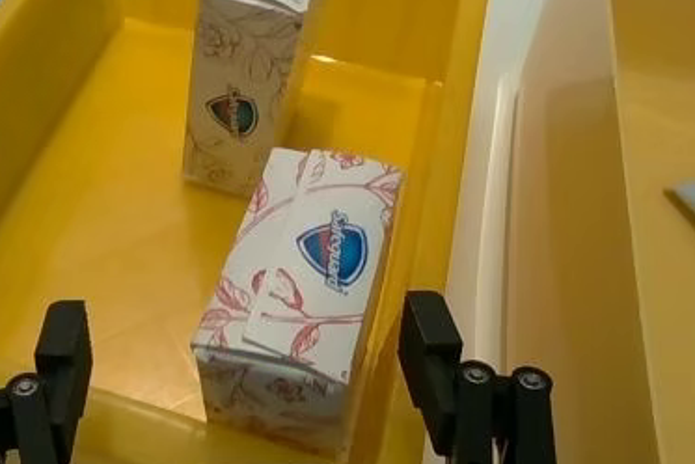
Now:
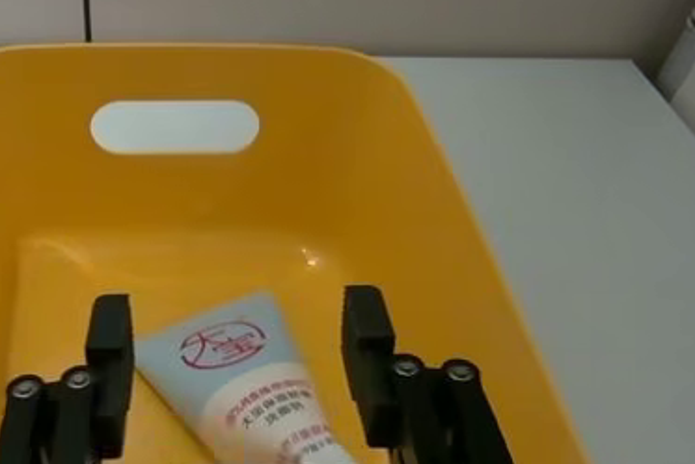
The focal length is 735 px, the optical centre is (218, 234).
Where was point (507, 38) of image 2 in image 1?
out of view
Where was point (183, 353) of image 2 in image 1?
out of view
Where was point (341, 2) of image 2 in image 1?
out of view
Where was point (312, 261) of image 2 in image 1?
out of view
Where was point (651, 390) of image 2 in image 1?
out of view
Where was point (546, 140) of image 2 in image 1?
out of view
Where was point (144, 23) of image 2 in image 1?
out of view
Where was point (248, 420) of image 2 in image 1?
out of view
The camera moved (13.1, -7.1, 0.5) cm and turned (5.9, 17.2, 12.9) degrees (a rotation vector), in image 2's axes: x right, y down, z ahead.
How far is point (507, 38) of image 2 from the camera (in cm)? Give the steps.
Match in image 1: out of view, so can't triangulate
Depth by eye ≈ 53.1 cm
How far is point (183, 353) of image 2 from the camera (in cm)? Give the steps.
Match in image 1: out of view, so can't triangulate
Depth by eye ≈ 32.8 cm
